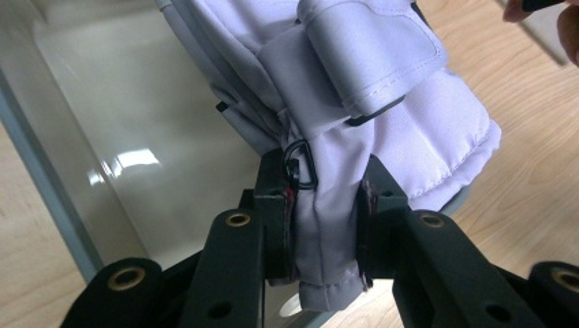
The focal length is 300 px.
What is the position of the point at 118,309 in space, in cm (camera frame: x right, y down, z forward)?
(-2.9, 2.5, 5.0)

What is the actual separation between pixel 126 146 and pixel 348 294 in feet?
0.581

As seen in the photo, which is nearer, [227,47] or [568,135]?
[227,47]

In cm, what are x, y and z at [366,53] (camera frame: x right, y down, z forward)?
(1.9, -2.8, 7.5)

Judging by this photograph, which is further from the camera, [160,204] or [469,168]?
[160,204]

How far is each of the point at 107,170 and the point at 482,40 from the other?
0.406 meters

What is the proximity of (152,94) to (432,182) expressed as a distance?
0.644 feet

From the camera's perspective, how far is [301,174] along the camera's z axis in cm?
8.7

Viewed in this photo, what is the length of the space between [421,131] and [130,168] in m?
0.178

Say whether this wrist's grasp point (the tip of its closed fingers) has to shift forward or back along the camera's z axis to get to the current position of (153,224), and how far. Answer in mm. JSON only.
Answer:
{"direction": "forward", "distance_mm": 77}

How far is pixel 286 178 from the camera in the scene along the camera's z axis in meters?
0.086

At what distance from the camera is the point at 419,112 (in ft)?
0.377

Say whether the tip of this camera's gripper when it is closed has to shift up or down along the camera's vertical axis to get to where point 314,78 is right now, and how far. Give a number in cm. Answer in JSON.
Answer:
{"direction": "up", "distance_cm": 3.1}

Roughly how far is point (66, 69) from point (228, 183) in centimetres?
13.7

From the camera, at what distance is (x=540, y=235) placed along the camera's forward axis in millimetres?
284

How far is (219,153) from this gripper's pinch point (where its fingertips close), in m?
0.121

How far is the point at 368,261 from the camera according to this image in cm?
8.0

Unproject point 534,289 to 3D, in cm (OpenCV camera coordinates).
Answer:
(4.9, 2.5, 5.9)

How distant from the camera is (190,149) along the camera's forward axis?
0.212 metres

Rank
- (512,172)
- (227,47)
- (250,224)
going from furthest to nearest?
1. (512,172)
2. (227,47)
3. (250,224)

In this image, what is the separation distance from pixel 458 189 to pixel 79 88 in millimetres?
236

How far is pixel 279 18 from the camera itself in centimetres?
9.4

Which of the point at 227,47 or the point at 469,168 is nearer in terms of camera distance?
the point at 227,47

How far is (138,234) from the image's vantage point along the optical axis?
0.186m

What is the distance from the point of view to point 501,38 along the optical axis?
1.167ft

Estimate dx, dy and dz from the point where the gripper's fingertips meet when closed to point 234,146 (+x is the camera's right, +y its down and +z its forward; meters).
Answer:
(-0.051, -0.020, 0.109)

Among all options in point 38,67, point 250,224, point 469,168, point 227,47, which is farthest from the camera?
point 38,67
